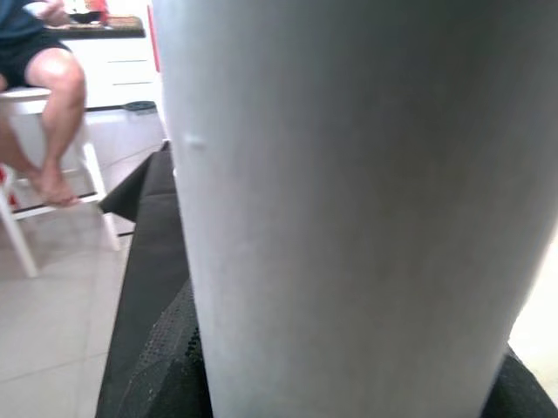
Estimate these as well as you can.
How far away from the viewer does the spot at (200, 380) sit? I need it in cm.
Around 6.3 cm
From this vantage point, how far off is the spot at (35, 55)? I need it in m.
Around 1.001 m
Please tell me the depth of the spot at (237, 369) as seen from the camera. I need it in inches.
Around 2.3 in
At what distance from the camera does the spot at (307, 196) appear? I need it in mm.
Around 47 mm
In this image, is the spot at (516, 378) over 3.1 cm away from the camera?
Yes
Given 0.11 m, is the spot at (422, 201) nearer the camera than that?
Yes
